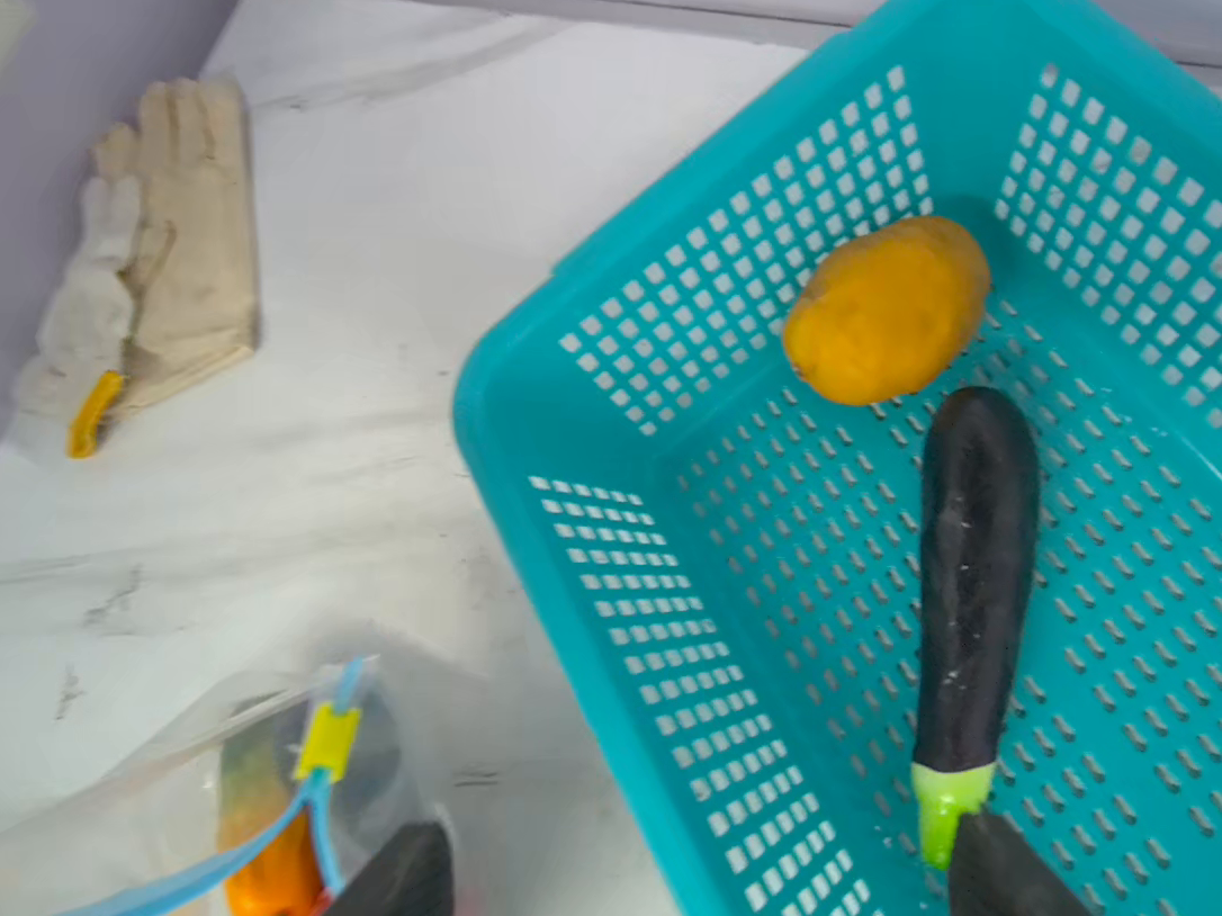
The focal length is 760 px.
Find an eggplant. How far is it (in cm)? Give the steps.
Pixel: (978, 452)
Endpoints: (922, 627), (1022, 630)
Apparent size = √((1022 - 922)² + (630 - 627)²) = 100 px
Real size ≈ 3.5 cm
Distance from the camera = focal length × real size / apparent size = 760 × 3.5 / 100 = 26.6 cm
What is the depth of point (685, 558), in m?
0.343
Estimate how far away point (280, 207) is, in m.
0.509
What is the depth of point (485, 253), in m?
0.444
